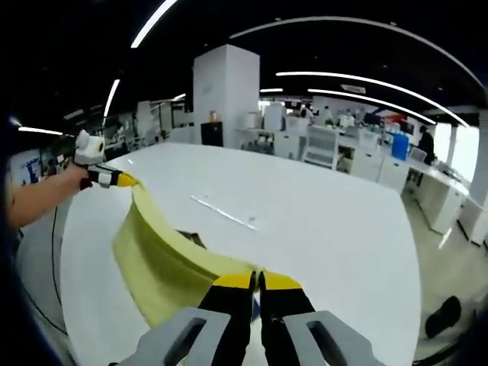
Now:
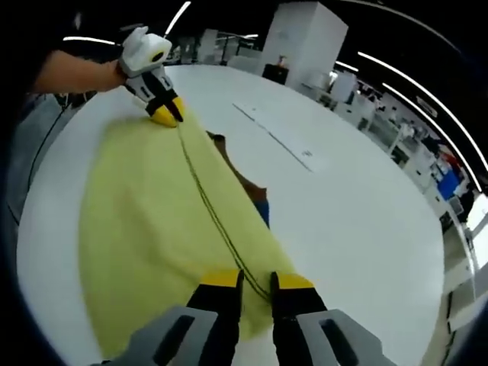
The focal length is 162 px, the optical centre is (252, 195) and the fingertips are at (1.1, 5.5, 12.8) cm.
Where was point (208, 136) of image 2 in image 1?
[183, 235]
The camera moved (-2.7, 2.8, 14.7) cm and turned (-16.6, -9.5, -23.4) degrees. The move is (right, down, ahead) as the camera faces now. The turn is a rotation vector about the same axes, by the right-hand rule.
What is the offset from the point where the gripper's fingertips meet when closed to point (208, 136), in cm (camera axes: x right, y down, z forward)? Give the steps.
In image 1: (183, 235)
Lens distortion: too large to triangulate
Estimated depth: about 22.9 cm
Right of the camera: about -6.7 cm
Down from the camera: about -9.2 cm
From the fingertips = (right, down, depth) - fingertips = (-6.7, -9.2, 22.9) - (1.1, 5.5, 12.8) = (-7.8, -14.7, 10.1) cm
Between the fingers? no
